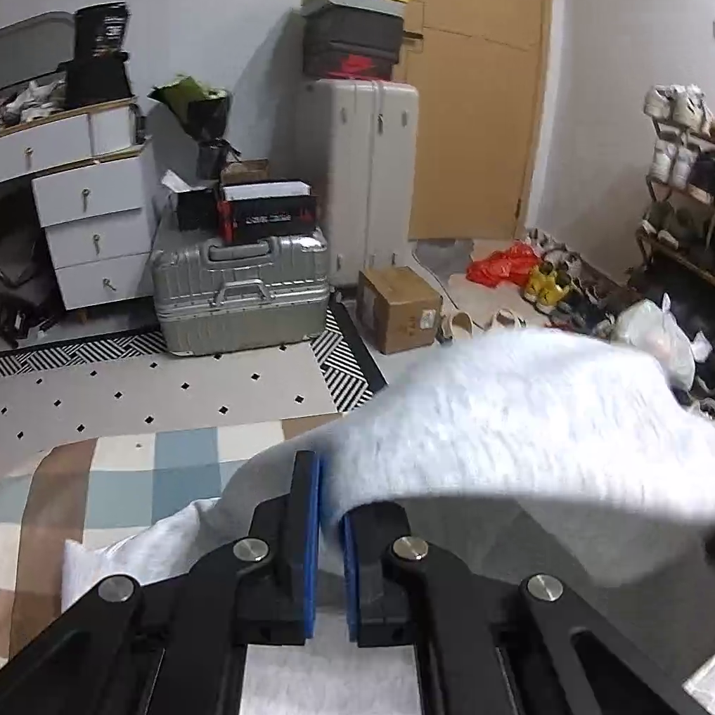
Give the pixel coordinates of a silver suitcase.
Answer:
(243, 293)
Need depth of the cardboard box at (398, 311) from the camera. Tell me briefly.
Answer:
Maybe 1089 millimetres.
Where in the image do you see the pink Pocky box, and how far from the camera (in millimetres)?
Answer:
There isn't a pink Pocky box in this view.
